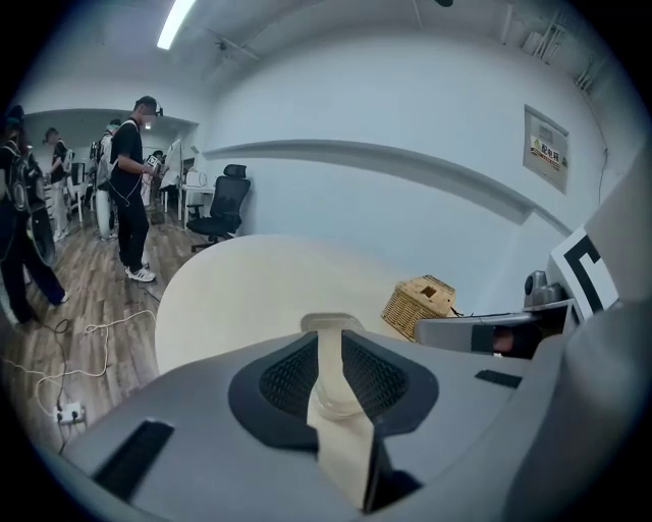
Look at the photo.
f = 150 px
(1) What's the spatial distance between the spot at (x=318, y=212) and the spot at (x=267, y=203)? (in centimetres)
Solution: 74.1 centimetres
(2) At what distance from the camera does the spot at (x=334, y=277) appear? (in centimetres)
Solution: 50.7 centimetres
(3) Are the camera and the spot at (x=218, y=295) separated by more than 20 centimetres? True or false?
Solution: true
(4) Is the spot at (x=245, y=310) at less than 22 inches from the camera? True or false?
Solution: true
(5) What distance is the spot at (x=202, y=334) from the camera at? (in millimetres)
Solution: 191 millimetres
